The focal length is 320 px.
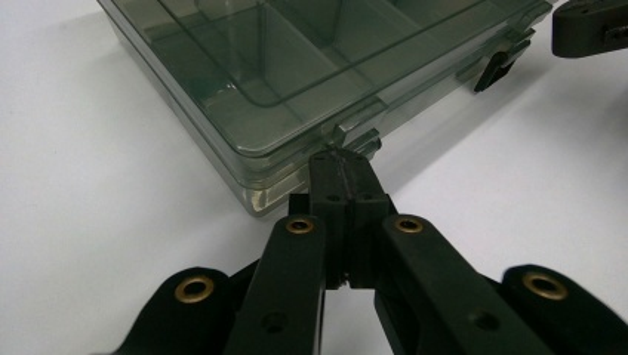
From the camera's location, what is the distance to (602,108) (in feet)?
0.633

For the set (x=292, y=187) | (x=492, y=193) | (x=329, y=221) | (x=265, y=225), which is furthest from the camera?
(x=492, y=193)

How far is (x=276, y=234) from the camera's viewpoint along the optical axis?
0.071 meters

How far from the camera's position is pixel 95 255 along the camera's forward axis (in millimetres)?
113

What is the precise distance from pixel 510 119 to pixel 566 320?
153 mm

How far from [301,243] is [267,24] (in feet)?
0.330

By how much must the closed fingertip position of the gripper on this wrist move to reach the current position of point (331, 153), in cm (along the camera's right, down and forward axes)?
(-0.5, -0.9, -1.4)

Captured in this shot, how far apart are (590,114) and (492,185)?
96mm

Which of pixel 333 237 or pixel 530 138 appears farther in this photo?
pixel 530 138

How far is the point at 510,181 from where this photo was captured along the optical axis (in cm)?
15.5

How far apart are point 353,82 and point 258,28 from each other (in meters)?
0.052

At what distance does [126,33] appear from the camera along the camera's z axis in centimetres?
12.0

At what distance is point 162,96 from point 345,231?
0.117 meters

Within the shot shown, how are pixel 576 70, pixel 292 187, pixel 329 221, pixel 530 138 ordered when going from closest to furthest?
pixel 329 221
pixel 292 187
pixel 530 138
pixel 576 70

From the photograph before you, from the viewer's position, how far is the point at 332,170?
0.092 m

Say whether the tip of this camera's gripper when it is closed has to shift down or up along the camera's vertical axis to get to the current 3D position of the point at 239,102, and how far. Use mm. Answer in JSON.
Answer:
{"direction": "up", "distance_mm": 25}

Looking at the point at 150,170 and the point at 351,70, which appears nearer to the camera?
the point at 351,70

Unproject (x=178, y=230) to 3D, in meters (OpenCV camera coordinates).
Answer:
(-0.051, 0.020, 0.122)

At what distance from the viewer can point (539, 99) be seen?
0.189 m

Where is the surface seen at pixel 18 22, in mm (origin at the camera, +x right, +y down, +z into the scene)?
(-149, -78, 162)

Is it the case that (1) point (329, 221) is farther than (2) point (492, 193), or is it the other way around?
(2) point (492, 193)

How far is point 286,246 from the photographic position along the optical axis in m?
0.067

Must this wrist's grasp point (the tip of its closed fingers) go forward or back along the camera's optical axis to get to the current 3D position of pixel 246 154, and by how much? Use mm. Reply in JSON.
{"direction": "back", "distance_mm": 21}

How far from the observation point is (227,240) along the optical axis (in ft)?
0.401

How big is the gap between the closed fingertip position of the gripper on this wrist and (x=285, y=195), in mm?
21

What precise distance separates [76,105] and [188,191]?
0.069 m

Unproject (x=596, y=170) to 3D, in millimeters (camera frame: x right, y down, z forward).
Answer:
(148, -4, 167)
